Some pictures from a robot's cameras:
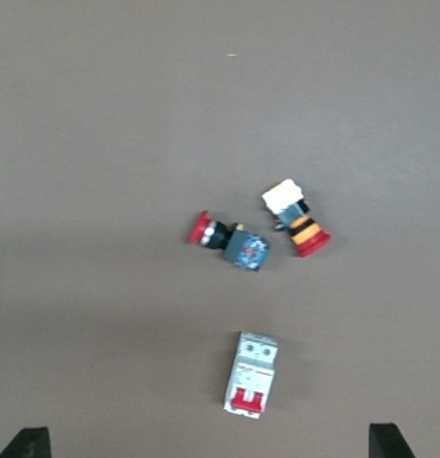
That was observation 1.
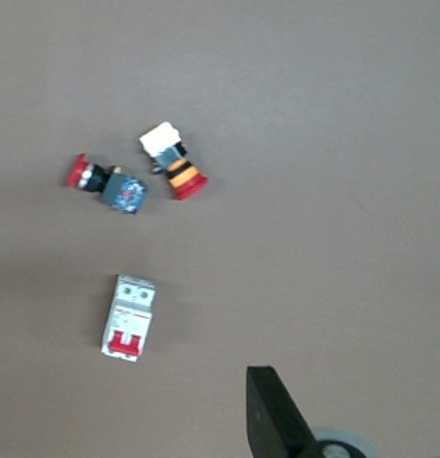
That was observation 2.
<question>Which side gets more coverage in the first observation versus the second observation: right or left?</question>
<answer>left</answer>
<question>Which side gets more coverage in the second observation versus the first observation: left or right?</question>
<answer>right</answer>
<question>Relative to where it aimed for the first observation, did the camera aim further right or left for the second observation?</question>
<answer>right</answer>
